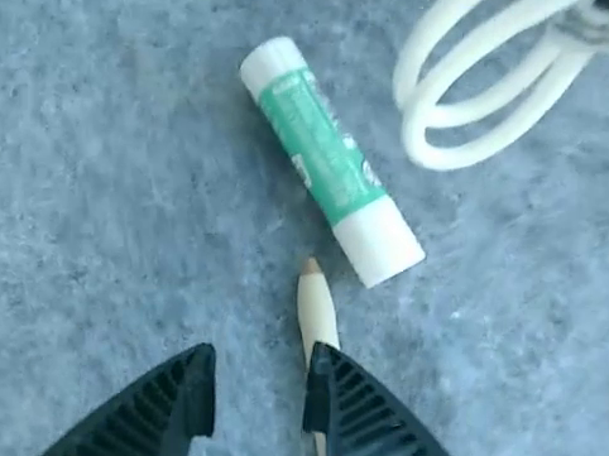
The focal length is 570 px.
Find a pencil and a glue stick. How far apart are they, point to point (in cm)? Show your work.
Pencil: at (316, 312), depth ~ 16.7 cm
Glue stick: at (329, 161), depth ~ 16.6 cm
Offset across the image ~ 4.5 cm
Depth offset = 16.7 - 16.6 = 0.1 cm
Distance = sqrt(offset across the image**2 + depth offset**2) = sqrt(4.5**2 + 0.1**2) = 4.5 cm
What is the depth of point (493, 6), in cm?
20.4
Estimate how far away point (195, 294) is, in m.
0.17
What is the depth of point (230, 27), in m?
0.19
